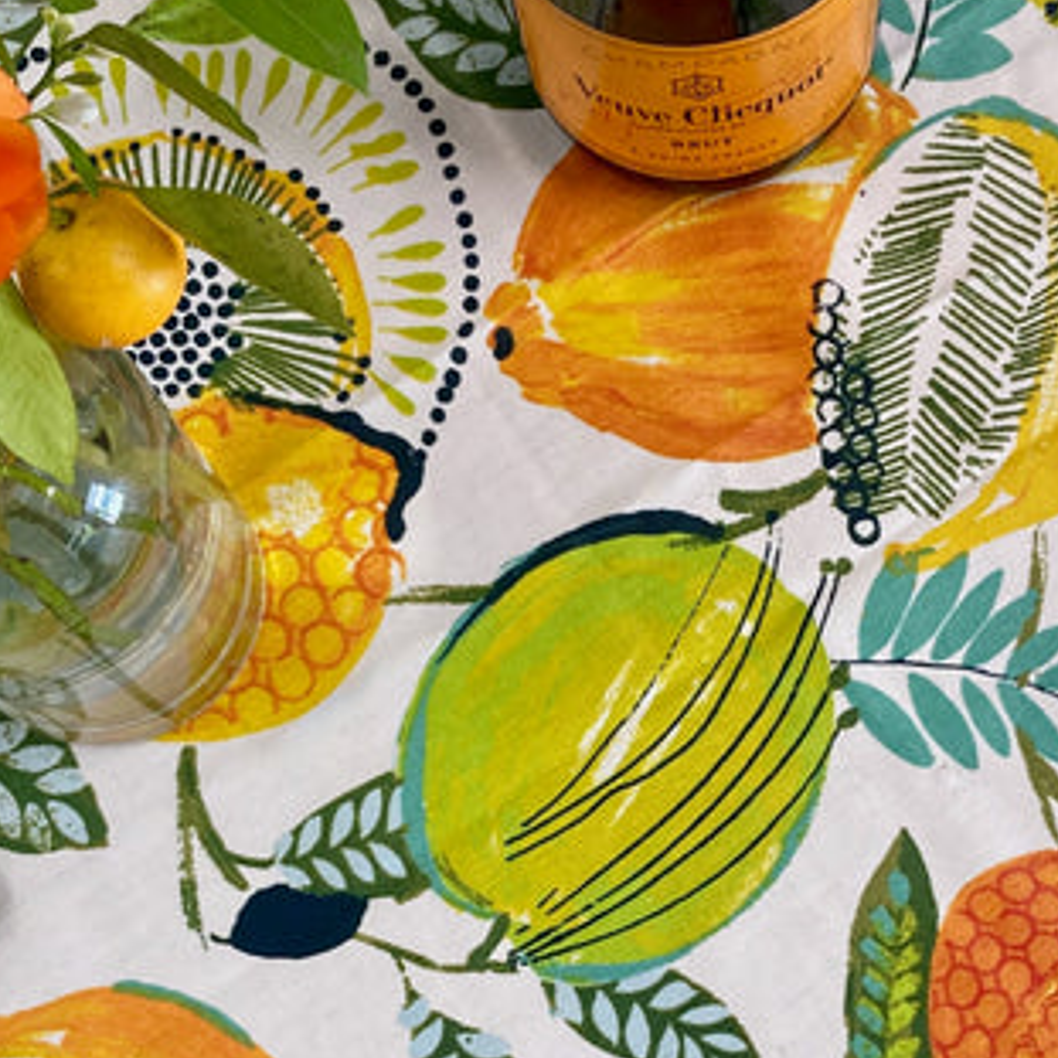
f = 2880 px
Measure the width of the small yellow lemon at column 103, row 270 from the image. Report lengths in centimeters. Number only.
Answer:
3.2
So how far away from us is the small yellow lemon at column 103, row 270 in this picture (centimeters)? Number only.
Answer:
55.0
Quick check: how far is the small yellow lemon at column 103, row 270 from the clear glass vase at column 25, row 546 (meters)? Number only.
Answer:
0.119
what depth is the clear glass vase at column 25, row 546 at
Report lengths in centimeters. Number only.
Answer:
65.5
